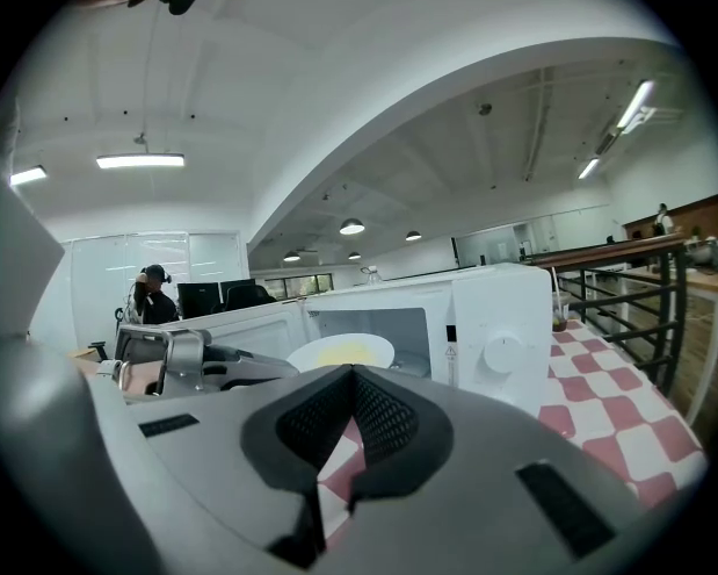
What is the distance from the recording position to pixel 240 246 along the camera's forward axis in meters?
2.94

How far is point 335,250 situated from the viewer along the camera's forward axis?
19.630 ft

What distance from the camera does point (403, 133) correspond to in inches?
82.36

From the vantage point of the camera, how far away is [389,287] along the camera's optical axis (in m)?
0.25

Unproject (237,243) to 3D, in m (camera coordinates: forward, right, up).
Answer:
(2.920, -2.357, 0.843)

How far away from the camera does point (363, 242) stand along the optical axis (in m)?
5.99

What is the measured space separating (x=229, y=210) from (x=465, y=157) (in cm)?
472.8

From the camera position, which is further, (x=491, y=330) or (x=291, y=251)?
(x=291, y=251)

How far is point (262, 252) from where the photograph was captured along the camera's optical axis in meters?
4.76

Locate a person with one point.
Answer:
[156, 295]

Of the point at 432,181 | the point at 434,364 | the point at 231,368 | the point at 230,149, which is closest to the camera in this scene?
the point at 231,368

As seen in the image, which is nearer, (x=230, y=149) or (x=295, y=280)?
(x=230, y=149)

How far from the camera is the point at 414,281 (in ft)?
0.76

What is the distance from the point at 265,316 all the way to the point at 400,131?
3080 mm

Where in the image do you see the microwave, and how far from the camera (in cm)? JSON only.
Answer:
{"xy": [494, 325], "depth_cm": 14.4}

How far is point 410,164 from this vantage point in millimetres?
2870

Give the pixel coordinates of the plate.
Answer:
(343,350)

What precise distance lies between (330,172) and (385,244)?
446.2cm

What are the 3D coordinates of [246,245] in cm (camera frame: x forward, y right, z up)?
(301.5, -219.9, 80.8)

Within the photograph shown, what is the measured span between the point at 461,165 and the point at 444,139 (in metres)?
0.92
